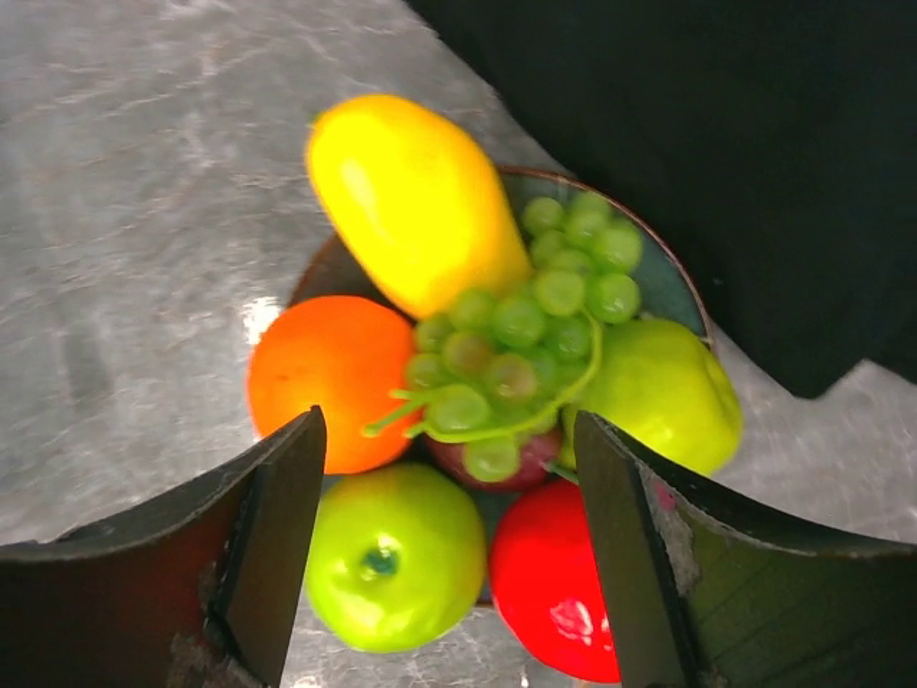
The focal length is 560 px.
Along the camera axes (x right, y down, z forward), how far is the toy fruits from the camera in each direction? Give signed values in cm.
=> (-4.7, 1.3, 20.9)
